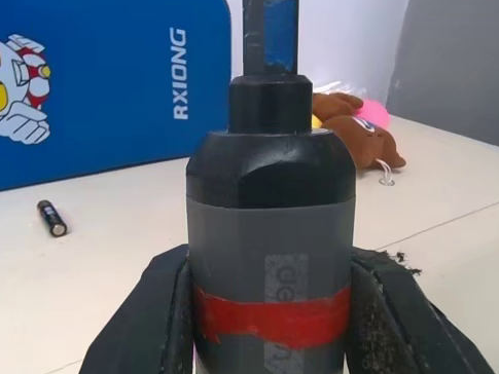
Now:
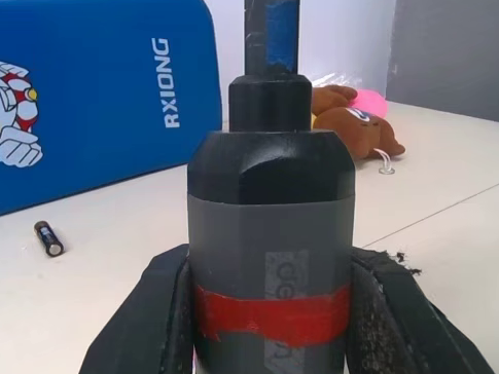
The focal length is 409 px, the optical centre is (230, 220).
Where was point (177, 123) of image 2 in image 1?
[185, 115]
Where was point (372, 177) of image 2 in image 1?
[373, 187]
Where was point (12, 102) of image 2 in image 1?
[25, 77]
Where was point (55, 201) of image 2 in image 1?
[59, 181]
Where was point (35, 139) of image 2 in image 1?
[44, 117]
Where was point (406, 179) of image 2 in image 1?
[407, 191]
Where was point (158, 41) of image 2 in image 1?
[176, 31]
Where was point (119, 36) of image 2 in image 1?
[139, 22]
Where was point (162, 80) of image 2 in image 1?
[175, 71]
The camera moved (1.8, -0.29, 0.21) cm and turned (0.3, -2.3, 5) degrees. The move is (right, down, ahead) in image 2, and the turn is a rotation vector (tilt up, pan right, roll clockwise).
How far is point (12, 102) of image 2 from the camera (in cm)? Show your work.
Match in image 1: (25, 77)
Lens distortion: small
With the camera's turn undone = (25, 77) rotated by (-0.3, 2.3, -5) degrees = (34, 99)
Parallax in x = 34 - 12 = 22 px
Pixels from centre = 34 - 230 = -196 px
Depth = (focal length * move right - pixels from centre * move ahead) / parallax = (409 * 1.8 - (-196) * 0.21) / 22 = (736.2 - (-41.16)) / 22 = 777.36 / 22 = 35.3 cm
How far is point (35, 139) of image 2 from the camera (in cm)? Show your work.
Match in image 1: (44, 117)
Lens distortion: small
With the camera's turn undone = (44, 117) rotated by (-0.3, 2.3, -5) degrees = (56, 137)
Parallax in x = 56 - 35 = 21 px
Pixels from centre = 56 - 230 = -174 px
Depth = (focal length * move right - pixels from centre * move ahead) / parallax = (409 * 1.8 - (-174) * 0.21) / 21 = (736.2 - (-36.54)) / 21 = 772.74 / 21 = 36.8 cm
